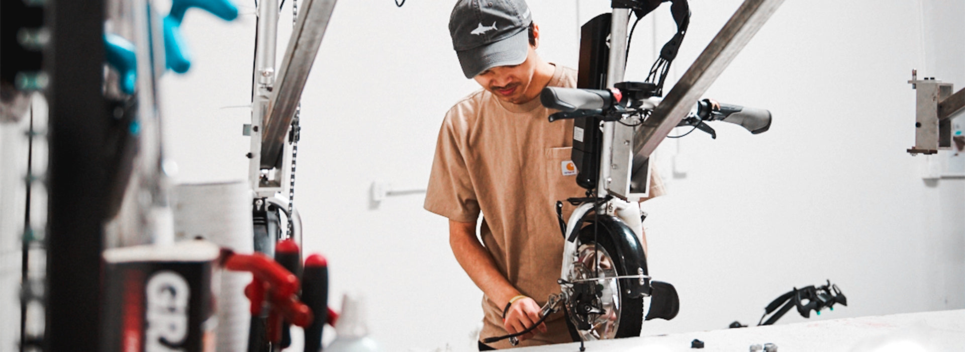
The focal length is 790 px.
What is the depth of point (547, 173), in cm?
222.7
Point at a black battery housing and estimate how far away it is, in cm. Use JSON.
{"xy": [591, 81], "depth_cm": 171.8}
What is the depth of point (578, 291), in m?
1.603
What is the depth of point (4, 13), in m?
0.719
